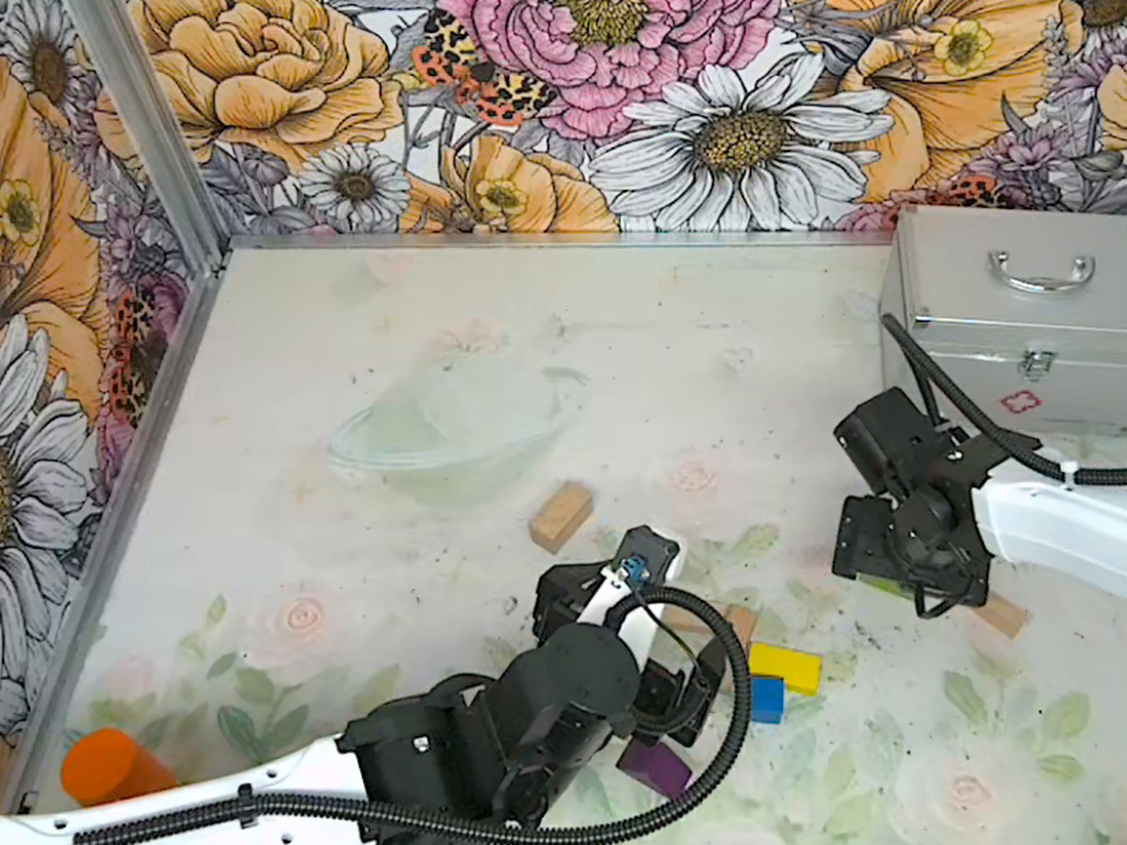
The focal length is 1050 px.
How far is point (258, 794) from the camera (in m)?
0.516
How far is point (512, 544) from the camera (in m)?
0.989
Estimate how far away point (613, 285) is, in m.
1.209
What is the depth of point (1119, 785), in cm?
84.3
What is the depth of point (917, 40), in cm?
107.8
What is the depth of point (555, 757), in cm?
57.7
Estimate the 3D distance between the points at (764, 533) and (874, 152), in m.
0.460
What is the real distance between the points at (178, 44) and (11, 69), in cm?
18.7
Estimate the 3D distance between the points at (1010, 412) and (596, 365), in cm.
43.0
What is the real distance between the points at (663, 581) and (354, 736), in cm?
20.1
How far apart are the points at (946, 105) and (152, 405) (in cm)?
92.7
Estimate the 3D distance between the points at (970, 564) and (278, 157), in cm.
86.0
